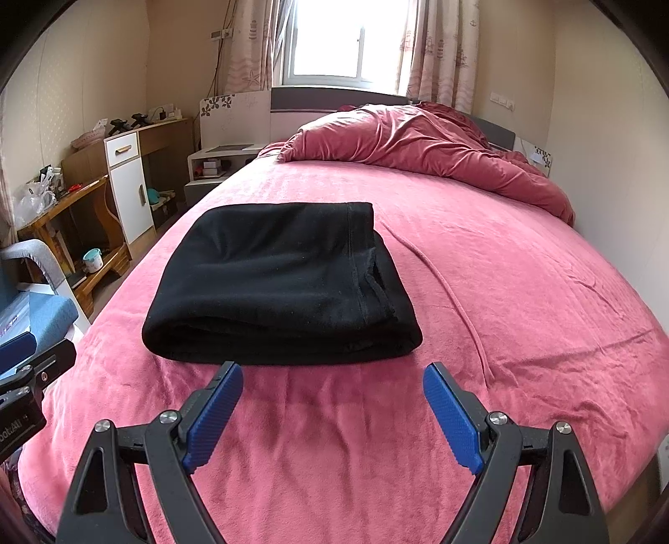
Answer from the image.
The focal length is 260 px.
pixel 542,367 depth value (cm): 25
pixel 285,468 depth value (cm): 18
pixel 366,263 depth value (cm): 29
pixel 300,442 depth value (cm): 20
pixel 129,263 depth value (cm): 111
